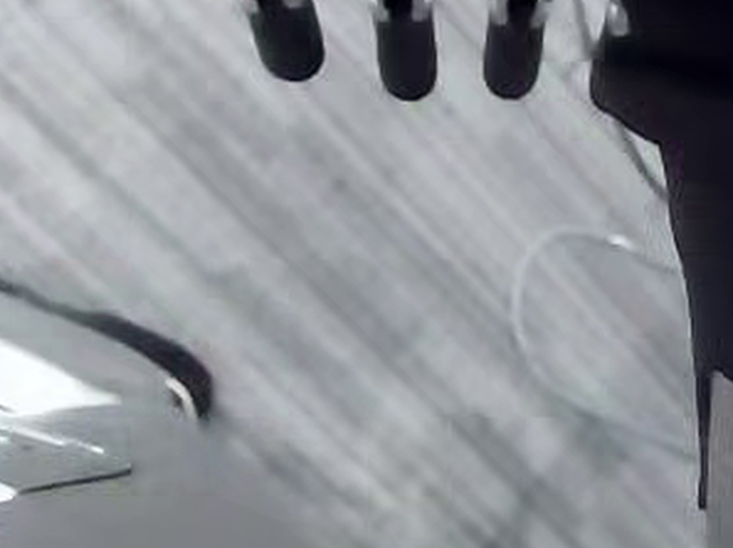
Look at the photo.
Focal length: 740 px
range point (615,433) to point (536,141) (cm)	32
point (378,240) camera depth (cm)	70
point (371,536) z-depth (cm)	69
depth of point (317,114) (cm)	69
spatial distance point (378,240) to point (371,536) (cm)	27
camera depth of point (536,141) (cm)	76
